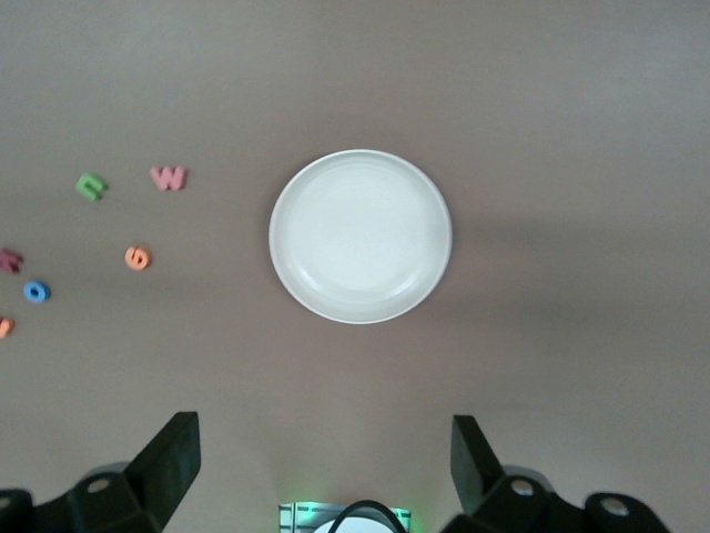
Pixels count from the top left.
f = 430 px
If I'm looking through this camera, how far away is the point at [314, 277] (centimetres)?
50.5 cm
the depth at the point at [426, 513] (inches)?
25.1 in
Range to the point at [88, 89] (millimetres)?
445 mm
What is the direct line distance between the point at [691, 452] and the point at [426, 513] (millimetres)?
381 mm
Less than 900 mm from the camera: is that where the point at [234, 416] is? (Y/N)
Y
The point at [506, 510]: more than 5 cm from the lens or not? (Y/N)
Y
